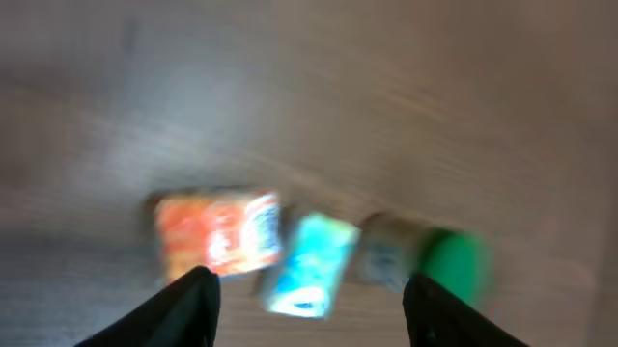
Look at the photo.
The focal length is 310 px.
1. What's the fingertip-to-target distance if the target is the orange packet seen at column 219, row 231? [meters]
0.104 meters.
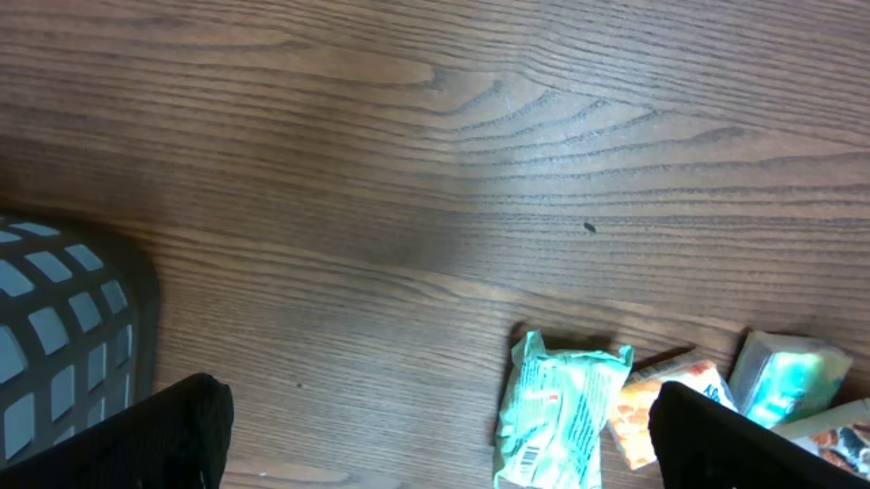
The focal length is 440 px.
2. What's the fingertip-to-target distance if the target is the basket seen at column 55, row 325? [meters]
0.191 meters.
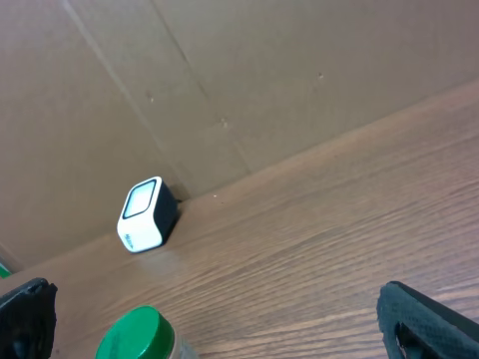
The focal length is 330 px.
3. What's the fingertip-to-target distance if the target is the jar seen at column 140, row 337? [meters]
0.214 meters.
